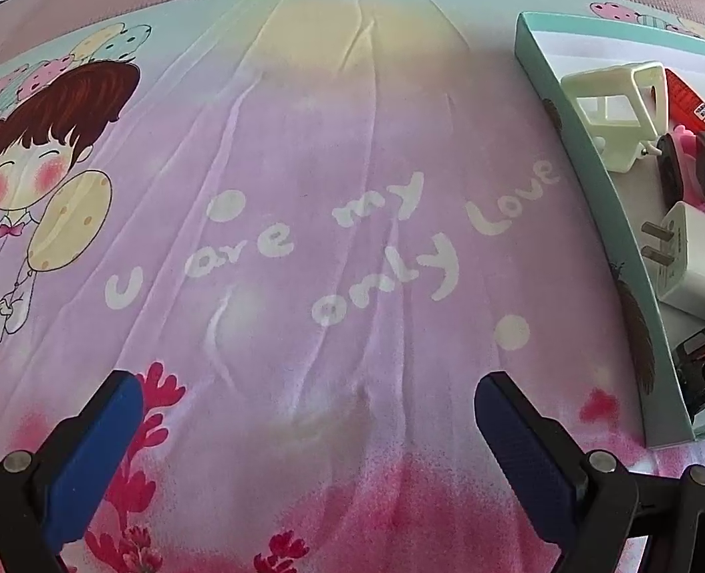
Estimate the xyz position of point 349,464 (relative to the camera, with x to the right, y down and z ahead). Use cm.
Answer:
(0.0, 6.1, 13.1)

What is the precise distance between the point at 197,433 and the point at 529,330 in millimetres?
129

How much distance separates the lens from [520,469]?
8.8 centimetres

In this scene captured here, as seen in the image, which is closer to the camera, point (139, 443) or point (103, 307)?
point (139, 443)

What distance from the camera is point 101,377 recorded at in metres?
0.146

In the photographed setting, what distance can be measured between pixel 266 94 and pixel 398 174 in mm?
94

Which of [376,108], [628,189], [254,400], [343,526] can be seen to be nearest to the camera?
[343,526]

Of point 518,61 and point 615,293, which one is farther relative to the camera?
point 518,61

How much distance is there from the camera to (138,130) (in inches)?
8.10

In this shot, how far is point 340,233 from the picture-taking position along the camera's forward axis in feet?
0.560

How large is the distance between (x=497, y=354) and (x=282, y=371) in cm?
7.9

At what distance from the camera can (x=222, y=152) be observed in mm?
194

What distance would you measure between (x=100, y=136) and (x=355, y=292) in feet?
0.621

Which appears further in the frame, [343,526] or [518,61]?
[518,61]

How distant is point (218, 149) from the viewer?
0.640ft

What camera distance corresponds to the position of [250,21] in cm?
24.9

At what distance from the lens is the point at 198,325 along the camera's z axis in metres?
0.156

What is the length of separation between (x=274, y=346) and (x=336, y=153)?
96 mm

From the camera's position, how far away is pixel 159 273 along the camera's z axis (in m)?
0.168

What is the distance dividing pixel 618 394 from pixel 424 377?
0.259 ft

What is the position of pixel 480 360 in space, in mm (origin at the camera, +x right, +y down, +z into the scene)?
(47, 27, 143)

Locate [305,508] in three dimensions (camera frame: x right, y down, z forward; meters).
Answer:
(-0.014, 0.075, 0.124)

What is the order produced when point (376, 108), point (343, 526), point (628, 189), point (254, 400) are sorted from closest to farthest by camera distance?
point (343, 526) → point (254, 400) → point (628, 189) → point (376, 108)
